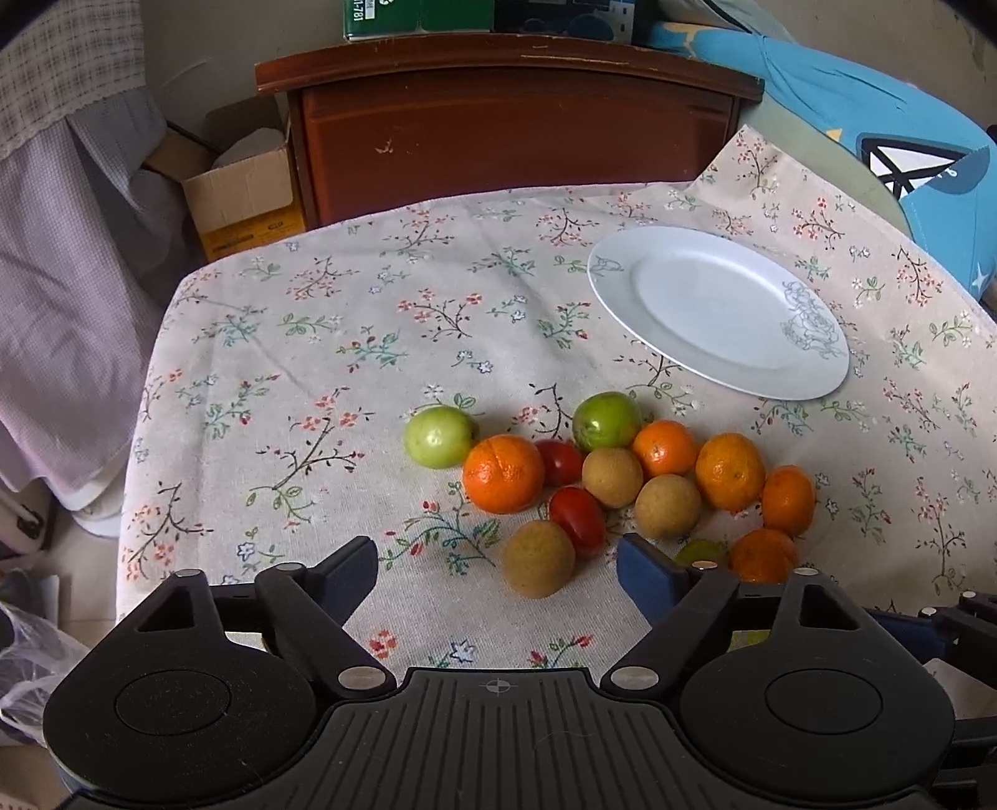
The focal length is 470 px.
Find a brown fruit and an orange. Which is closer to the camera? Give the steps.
Brown fruit: at (537, 559), depth ≈ 16.0 cm
Orange: at (503, 473), depth ≈ 18.1 cm
Depths: 16.0 < 18.1
Closer: brown fruit
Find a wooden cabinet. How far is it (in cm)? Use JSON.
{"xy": [511, 125], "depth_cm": 34.5}
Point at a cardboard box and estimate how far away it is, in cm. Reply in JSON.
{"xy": [243, 199], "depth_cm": 40.8}
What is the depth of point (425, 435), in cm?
19.9
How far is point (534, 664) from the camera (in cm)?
15.5
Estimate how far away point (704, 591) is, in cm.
8.7
